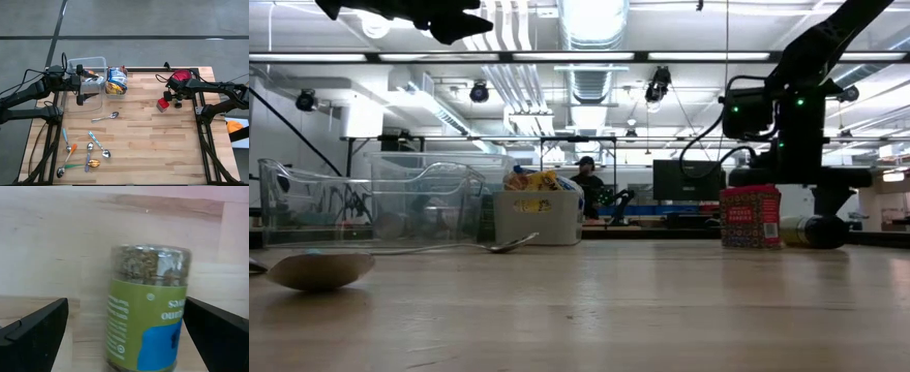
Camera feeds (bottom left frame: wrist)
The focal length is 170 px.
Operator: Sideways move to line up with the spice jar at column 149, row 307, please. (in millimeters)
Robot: 8 right
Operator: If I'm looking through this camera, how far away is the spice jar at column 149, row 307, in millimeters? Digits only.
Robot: 84
